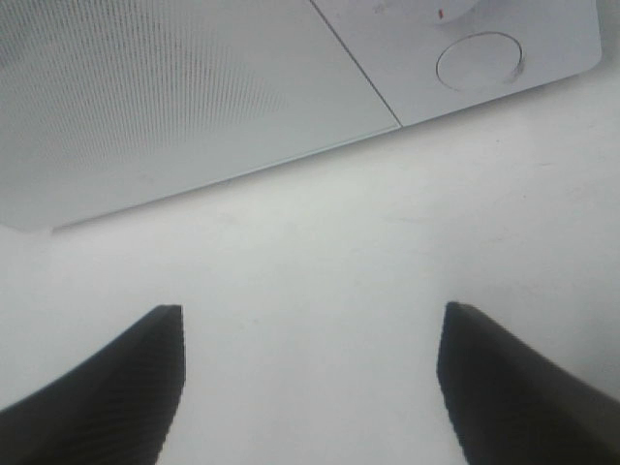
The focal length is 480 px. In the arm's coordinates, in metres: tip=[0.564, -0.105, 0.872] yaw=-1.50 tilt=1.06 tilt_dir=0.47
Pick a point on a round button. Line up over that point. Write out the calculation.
Round button: pixel (477, 60)
Going straight down, the gripper lands at: (458, 413)
Gap right in the image: about 0.050 m
Gap up in the image: about 0.120 m
Image right, in the arm's axes = (cos(yaw), sin(yaw)) = (cos(-1.50), sin(-1.50)) = (0.071, -0.997)
Image up, in the arm's axes = (-sin(yaw), cos(yaw)) = (0.997, 0.071)
Move = gap right * image right + gap up * image up = 0.050 * (0.071, -0.997) + 0.120 * (0.997, 0.071) = (0.123, -0.041) m
Target = tip + move = (0.564, -0.105) + (0.123, -0.041) = (0.687, -0.146) m
Length of the move = sqrt(0.123^2 + (-0.041)^2) = 0.130 m
Lined up before the move (within 0.02 m)? 0.130 >= 0.02, so no
